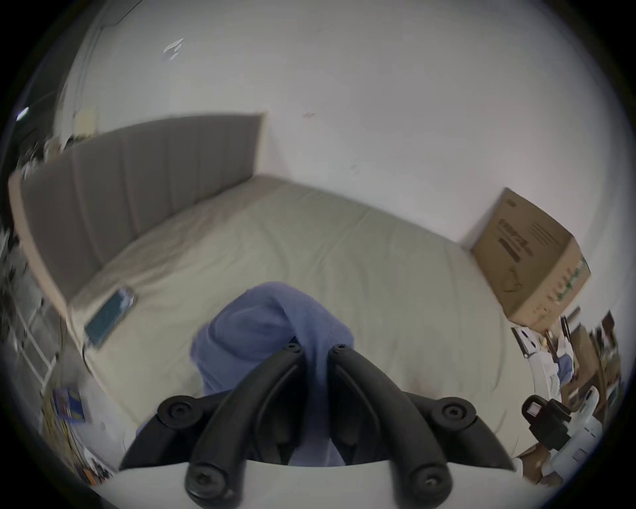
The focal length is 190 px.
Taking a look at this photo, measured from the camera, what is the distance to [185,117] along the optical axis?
408 millimetres

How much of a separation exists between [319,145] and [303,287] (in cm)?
82.8

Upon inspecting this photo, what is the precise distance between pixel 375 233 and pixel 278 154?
2.407ft

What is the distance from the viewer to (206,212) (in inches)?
24.08

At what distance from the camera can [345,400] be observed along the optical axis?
0.066m

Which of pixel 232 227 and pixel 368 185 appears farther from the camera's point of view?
pixel 368 185

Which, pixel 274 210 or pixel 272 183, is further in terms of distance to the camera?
pixel 272 183

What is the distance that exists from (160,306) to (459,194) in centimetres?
136.9

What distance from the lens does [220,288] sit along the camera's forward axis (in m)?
0.390

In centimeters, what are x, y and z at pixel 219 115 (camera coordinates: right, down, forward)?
(-40.0, -56.5, 55.5)

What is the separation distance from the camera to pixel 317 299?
43.7 cm

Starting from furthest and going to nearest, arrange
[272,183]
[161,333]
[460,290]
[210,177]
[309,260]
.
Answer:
[272,183] → [210,177] → [460,290] → [309,260] → [161,333]

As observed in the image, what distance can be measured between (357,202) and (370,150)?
305 millimetres

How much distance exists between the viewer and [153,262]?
37.9 cm

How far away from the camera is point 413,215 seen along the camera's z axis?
1.011m

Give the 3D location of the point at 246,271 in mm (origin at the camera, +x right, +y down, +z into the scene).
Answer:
(-179, 41, 449)

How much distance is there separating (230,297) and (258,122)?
37.16 inches

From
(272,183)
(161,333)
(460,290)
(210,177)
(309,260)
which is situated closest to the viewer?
(161,333)

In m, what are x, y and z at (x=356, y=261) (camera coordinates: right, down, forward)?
(0.119, 0.020, 0.587)

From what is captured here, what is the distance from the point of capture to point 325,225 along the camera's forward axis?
0.725 meters

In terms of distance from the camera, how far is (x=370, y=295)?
48.3cm

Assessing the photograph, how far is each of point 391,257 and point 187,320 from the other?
2.116ft
